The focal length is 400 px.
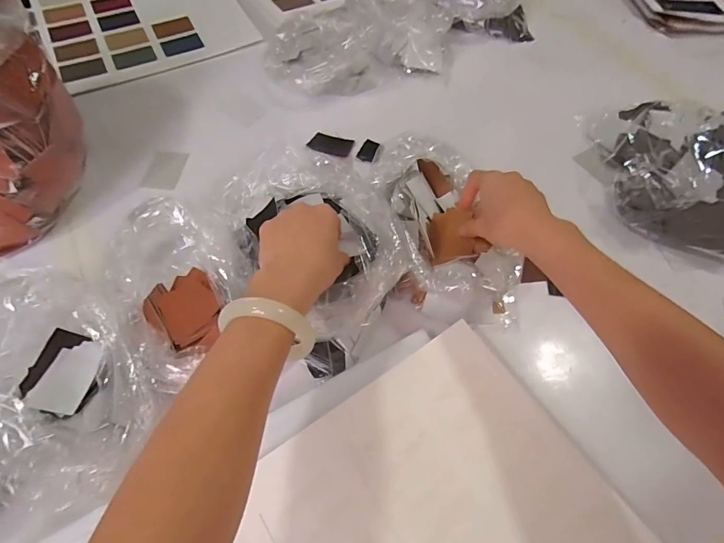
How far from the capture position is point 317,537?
320mm

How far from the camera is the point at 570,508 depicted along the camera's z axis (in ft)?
1.093

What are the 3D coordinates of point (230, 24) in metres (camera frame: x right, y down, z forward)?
(-0.239, -0.449, 0.735)

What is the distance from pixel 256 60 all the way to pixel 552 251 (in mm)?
575

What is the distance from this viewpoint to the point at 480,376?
38.4cm

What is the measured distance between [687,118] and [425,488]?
2.027 ft

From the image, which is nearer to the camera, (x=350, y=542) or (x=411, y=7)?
(x=350, y=542)

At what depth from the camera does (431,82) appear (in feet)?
2.199

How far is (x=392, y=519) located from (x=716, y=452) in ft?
0.748

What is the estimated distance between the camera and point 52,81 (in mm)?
437

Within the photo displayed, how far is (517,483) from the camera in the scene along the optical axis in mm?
346

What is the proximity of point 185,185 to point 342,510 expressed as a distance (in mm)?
459

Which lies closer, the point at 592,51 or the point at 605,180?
the point at 605,180

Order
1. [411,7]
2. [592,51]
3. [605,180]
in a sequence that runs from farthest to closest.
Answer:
[411,7]
[592,51]
[605,180]

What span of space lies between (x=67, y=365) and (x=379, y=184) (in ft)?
1.231

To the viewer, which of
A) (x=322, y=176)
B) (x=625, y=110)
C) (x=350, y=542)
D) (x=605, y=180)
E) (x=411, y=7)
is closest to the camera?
(x=350, y=542)

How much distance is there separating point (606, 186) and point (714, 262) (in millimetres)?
153

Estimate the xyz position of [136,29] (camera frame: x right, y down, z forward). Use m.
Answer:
(-0.408, -0.438, 0.732)

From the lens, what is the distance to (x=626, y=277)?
0.300 meters

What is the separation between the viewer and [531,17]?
2.528 ft

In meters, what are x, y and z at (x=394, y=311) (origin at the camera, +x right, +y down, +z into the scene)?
(0.037, 0.046, 0.460)

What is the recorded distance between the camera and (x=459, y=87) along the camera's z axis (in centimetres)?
68.3

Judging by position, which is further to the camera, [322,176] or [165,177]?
[165,177]
